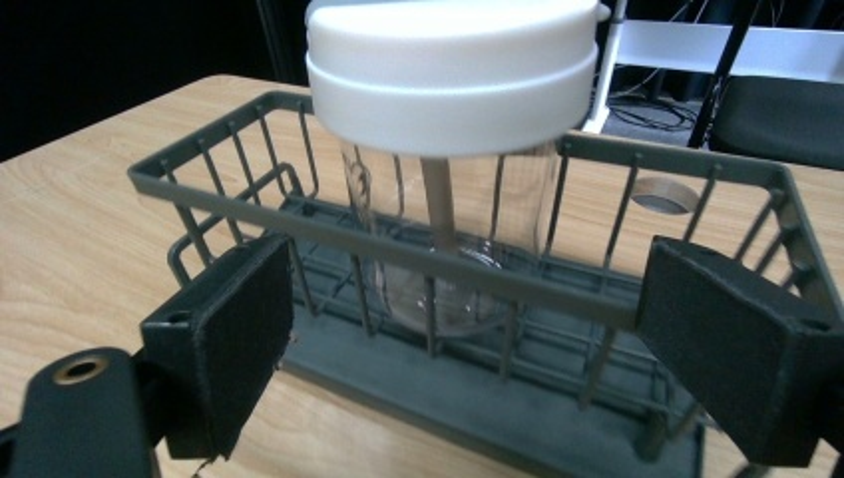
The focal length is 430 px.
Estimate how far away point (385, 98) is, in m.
0.100
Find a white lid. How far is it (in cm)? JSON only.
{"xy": [448, 78], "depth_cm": 9.5}
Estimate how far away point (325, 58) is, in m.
0.107
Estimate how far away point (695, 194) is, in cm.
31.8
